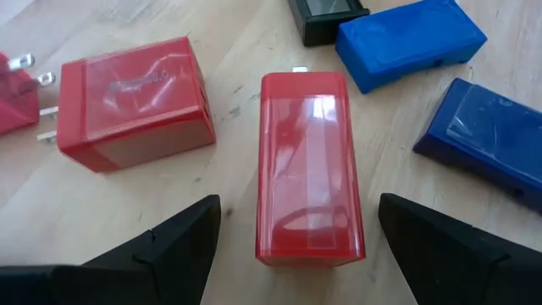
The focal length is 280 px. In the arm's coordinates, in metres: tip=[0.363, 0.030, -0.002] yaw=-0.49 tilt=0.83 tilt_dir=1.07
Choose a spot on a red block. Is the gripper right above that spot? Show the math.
Red block: at (309, 165)
Going straight down, the gripper lands at: (298, 203)
Gap right in the image ≈ 0.000 m
Gap up in the image ≈ 0.000 m
Image right, in the arm's axes = (cos(yaw), sin(yaw)) = (cos(-0.49), sin(-0.49)) = (0.882, -0.471)
Image up, in the arm's axes = (-sin(yaw), cos(yaw)) = (0.471, 0.882)
Move = gap right * image right + gap up * image up = 0.000 * (0.882, -0.471) + 0.000 * (0.471, 0.882) = (0.000, 0.000) m
New position = tip + move = (0.363, 0.030) + (0.000, 0.000) = (0.363, 0.030) m
Distance to move = sqrt(0.000^2 + 0.000^2) = 0.000 m
Lined up (within 0.02 m)? 0.000 < 0.02, so yes
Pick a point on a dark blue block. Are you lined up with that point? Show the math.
Dark blue block: at (490, 139)
Going straight down, the gripper lands at: (298, 203)
Gap right in the image ≈ 0.075 m
Gap up in the image ≈ 0.021 m
Image right, in the arm's axes = (cos(yaw), sin(yaw)) = (cos(-0.49), sin(-0.49)) = (0.882, -0.471)
Image up, in the arm's axes = (-sin(yaw), cos(yaw)) = (0.471, 0.882)
Move = gap right * image right + gap up * image up = 0.075 * (0.882, -0.471) + 0.021 * (0.471, 0.882) = (0.076, -0.017) m
New position = tip + move = (0.363, 0.030) + (0.076, -0.017) = (0.439, 0.013) m
Distance to move = sqrt(0.076^2 + (-0.017)^2) = 0.078 m
Lined up (within 0.02 m)? 0.078 >= 0.02, so no
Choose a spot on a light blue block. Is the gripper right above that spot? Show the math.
Light blue block: at (410, 42)
Going straight down, the gripper lands at: (298, 203)
Gap right in the image ≈ 0.056 m
Gap up in the image ≈ 0.075 m
Image right, in the arm's axes = (cos(yaw), sin(yaw)) = (cos(-0.49), sin(-0.49)) = (0.882, -0.471)
Image up, in the arm's axes = (-sin(yaw), cos(yaw)) = (0.471, 0.882)
Move = gap right * image right + gap up * image up = 0.056 * (0.882, -0.471) + 0.075 * (0.471, 0.882) = (0.085, 0.040) m
New position = tip + move = (0.363, 0.030) + (0.085, 0.040) = (0.448, 0.070) m
Distance to move = sqrt(0.085^2 + 0.040^2) = 0.094 m
Lined up (within 0.02 m)? 0.094 >= 0.02, so no
